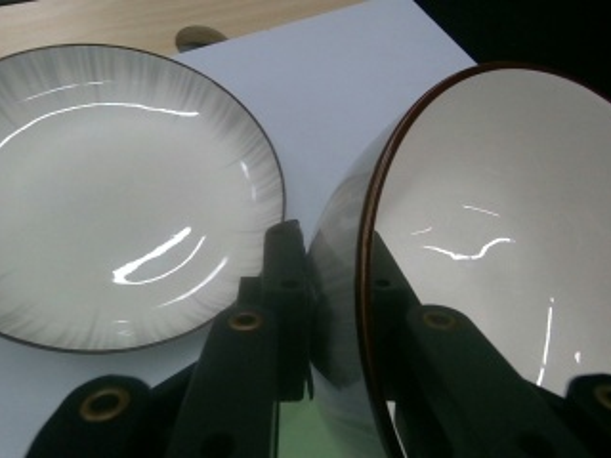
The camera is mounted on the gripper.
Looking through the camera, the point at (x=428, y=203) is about 4.8in away.
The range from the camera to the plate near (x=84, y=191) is 8.6in.
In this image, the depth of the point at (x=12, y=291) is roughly 7.1in.
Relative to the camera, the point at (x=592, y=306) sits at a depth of 4.4in.
